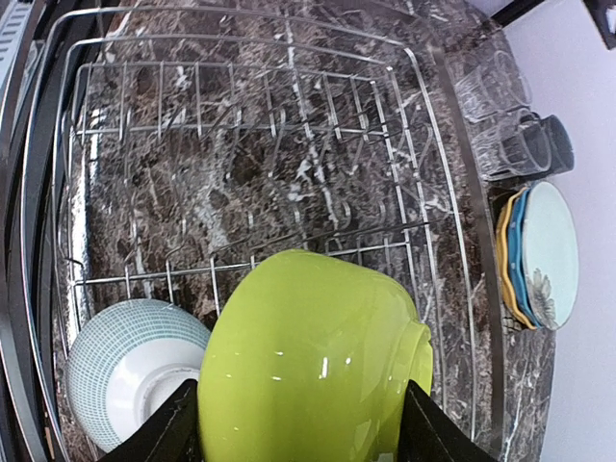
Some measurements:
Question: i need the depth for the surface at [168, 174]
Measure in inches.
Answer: 9.7

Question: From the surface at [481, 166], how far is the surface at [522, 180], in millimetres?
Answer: 117

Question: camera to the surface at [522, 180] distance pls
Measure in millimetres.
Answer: 442

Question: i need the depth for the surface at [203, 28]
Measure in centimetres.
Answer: 27.5

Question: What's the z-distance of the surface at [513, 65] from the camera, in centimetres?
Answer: 52.9

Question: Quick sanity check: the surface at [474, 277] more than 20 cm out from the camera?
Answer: yes

